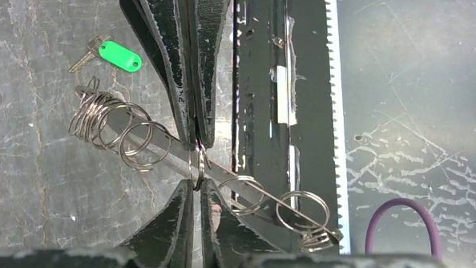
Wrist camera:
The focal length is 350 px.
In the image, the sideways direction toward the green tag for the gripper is left.
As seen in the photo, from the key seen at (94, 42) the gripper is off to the right.
